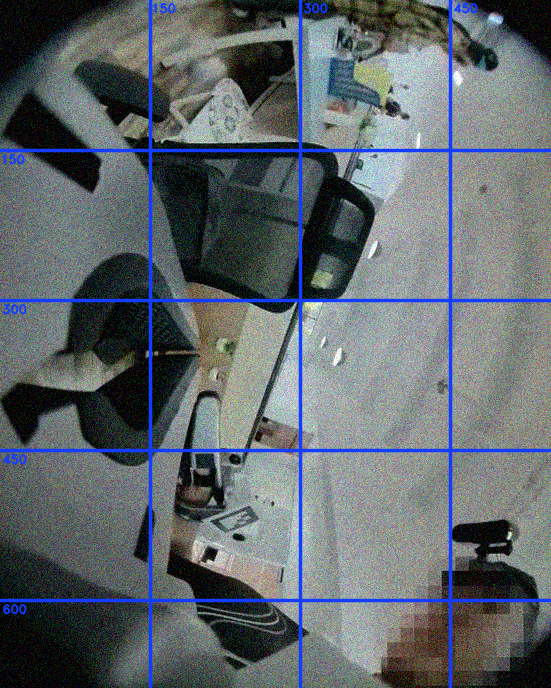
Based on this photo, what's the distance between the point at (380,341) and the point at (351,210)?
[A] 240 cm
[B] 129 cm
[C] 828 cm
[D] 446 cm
D
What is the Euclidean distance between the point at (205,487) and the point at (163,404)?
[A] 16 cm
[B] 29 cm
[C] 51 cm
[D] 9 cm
A
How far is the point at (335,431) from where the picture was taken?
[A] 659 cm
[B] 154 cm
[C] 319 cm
C
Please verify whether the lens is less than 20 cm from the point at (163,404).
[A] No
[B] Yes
B
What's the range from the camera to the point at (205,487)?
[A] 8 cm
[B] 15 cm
B
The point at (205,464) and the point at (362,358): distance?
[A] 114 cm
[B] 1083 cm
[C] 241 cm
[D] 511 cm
D
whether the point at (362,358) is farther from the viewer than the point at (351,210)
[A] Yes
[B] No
A
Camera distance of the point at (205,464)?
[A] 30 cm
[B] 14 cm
B
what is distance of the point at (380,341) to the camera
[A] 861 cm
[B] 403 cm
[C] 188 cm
B
